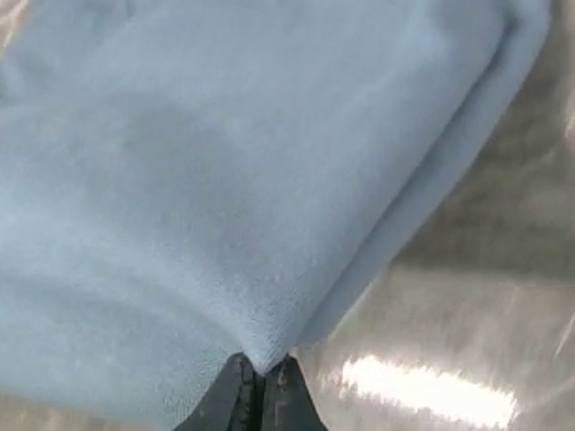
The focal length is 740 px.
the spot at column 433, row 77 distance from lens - 10 inches.
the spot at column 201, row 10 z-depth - 13 inches.
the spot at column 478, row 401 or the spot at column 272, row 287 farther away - The spot at column 478, row 401.
